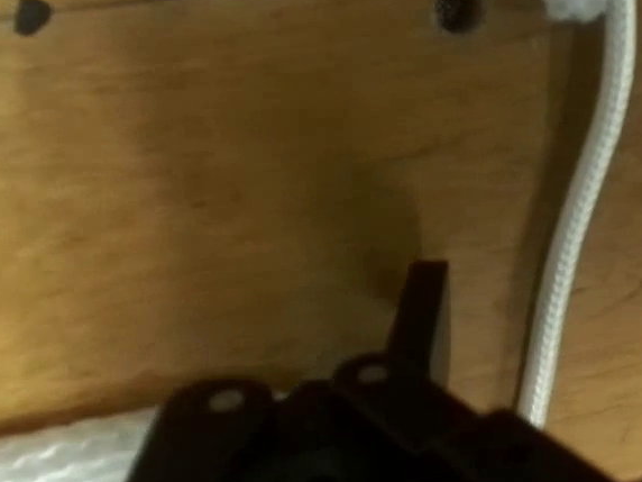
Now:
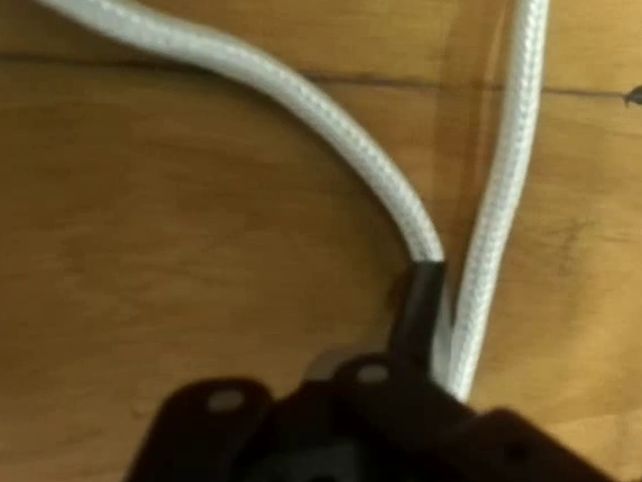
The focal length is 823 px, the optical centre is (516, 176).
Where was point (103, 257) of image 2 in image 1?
out of view
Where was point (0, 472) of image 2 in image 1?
out of view
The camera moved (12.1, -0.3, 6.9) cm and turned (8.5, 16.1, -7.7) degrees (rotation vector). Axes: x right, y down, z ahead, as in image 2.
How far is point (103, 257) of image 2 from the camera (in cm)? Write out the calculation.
Same point in image 1: out of view, so can't triangulate
Depth ~ 13.8 cm
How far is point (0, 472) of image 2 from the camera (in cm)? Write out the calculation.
Same point in image 1: out of view, so can't triangulate
Depth ~ 13.8 cm
